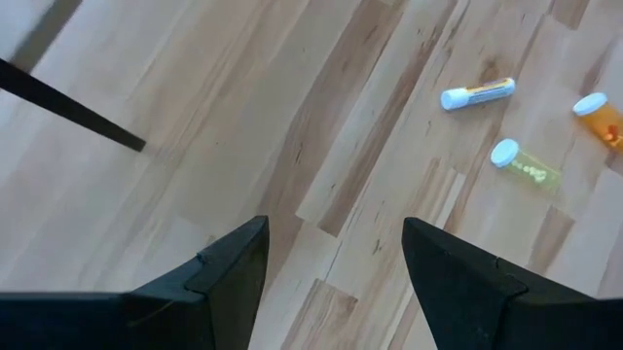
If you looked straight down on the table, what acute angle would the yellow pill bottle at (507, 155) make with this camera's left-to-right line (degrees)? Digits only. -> 20
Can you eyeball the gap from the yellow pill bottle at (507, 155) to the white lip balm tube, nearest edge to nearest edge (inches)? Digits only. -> 1.6
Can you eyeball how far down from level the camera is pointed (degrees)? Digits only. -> 81
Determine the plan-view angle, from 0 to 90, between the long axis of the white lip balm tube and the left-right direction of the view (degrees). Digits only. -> 14
